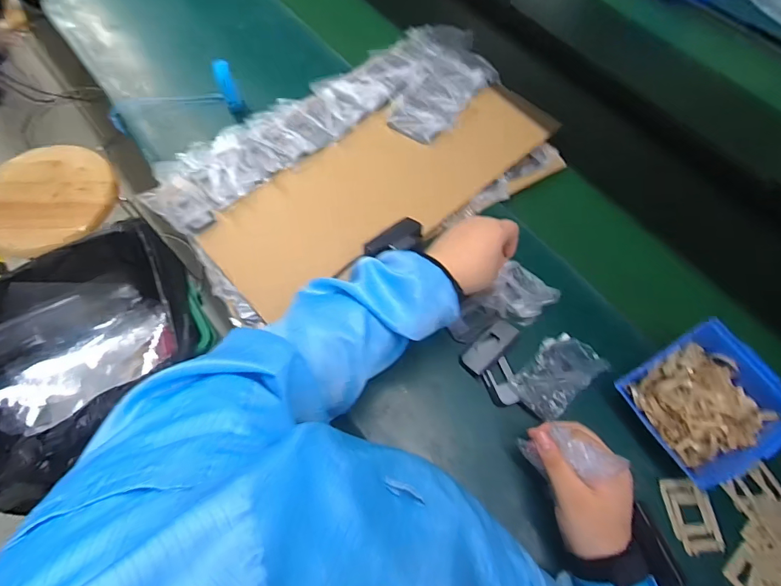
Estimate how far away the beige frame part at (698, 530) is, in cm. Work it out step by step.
Endpoints: (674, 478), (699, 555)
Real size ≈ 8.2 cm
Size in the image = √((699 − 674)² + (555 − 478)²) = 81 px
Focal length ≈ 430 px
Distance = focal length × real size ÷ size in the image = 430 × 8.2 ÷ 81 = 43.5 cm
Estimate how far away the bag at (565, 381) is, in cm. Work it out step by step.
Endpoints: (588, 345), (527, 407)
Real size ≈ 10.0 cm
Size in the image = √((588 − 527)² + (407 − 345)²) = 87 px
Distance = focal length × real size ÷ size in the image = 430 × 10.0 ÷ 87 = 49.4 cm
